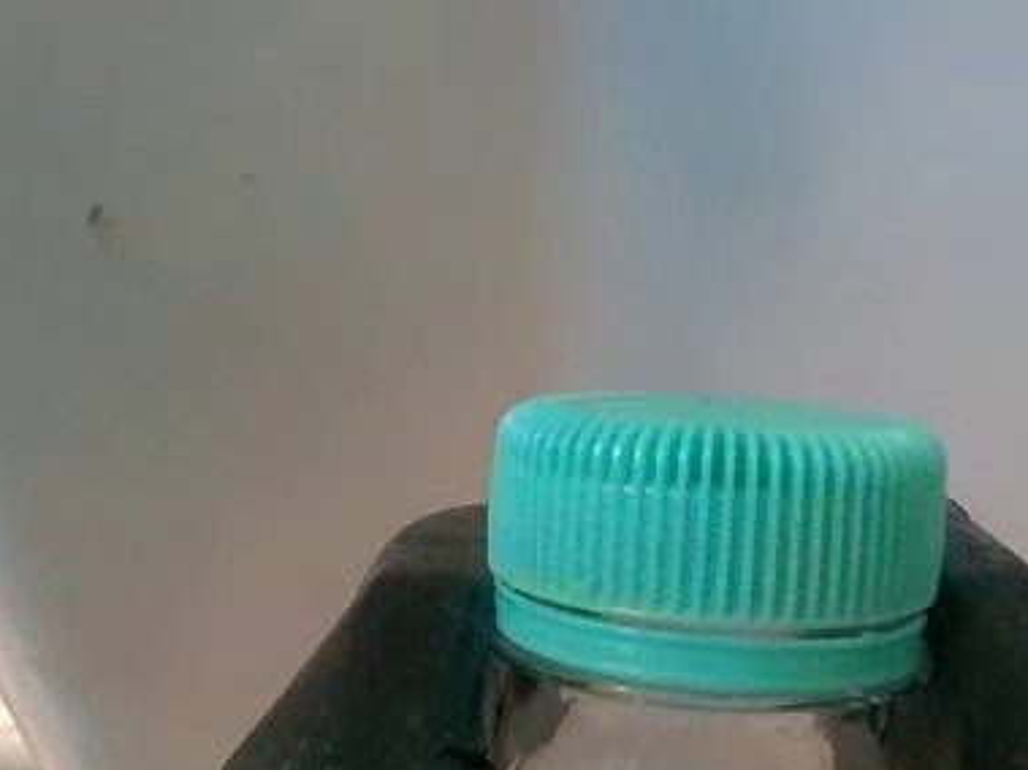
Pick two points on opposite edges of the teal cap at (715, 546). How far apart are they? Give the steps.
Physical size ≈ 3.0 cm
Endpoints: (488, 529), (940, 564)
Apparent size = √((940 - 488)² + (564 - 529)²) = 453 px
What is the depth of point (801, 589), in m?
0.066
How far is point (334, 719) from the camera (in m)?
0.064
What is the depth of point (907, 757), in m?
0.075
